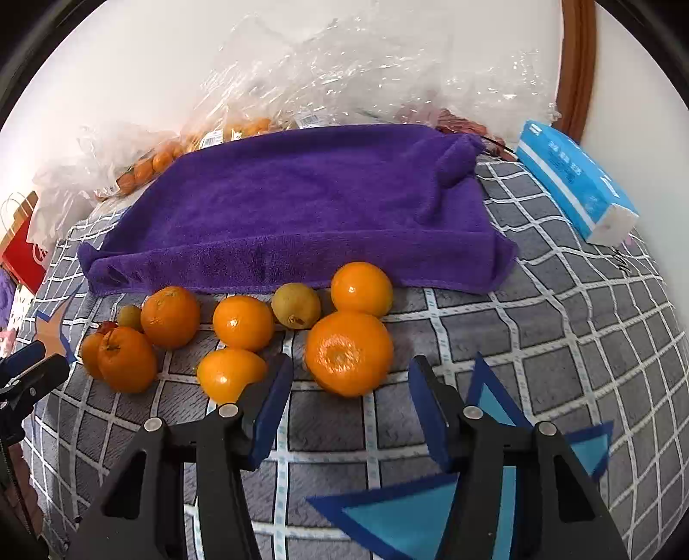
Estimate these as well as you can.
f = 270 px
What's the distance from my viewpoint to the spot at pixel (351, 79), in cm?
24.3 cm
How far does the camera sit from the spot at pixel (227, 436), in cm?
6.3 cm
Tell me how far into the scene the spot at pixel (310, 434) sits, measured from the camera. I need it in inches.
4.5 in
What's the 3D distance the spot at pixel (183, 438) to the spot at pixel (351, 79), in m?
0.357 m
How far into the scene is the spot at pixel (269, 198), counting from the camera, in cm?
23.1 cm
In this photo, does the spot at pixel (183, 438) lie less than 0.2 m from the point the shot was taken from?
yep
